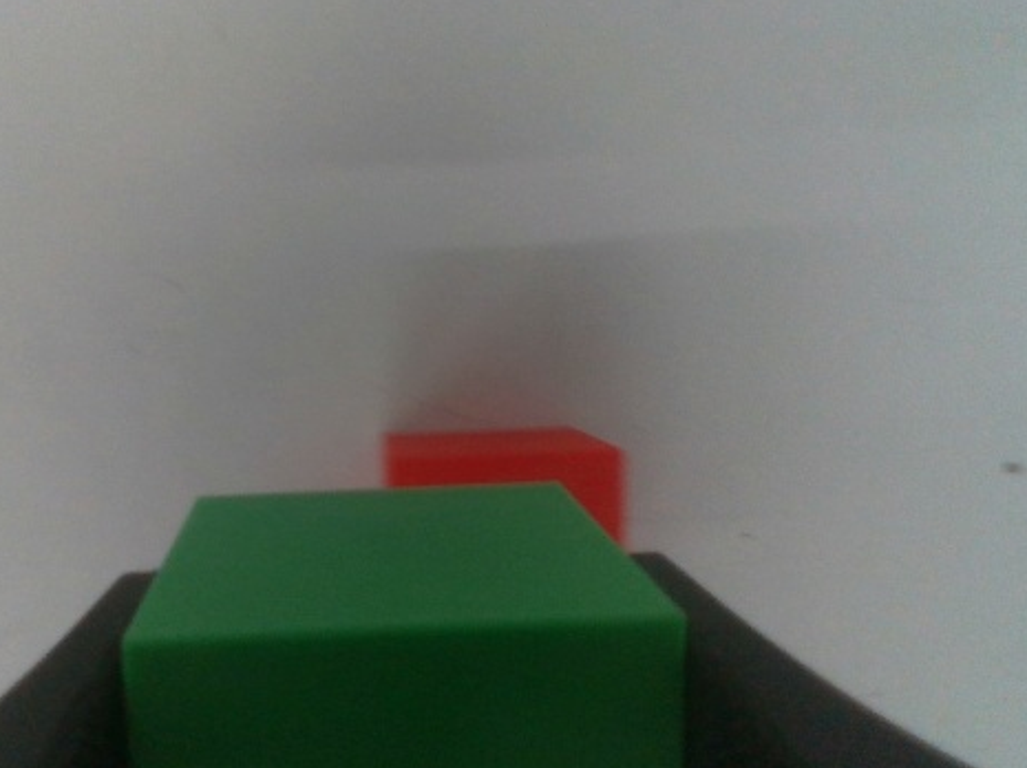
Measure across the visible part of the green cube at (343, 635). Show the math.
Real size ≈ 5.5 cm
Edges: (124, 635), (683, 635)
Apparent size = 683 − 124 = 559 px
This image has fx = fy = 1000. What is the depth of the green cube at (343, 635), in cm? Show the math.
Distance = focal length × real size / apparent size = 1000 × 5.5 / 559 = 9.8 cm
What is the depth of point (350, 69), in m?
0.247
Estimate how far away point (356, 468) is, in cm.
25.1
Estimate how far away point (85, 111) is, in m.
0.245
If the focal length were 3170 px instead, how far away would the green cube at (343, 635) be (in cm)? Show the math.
Distance = focal length × real size / apparent size = 3170 × 5.5 / 559 = 31.2 cm
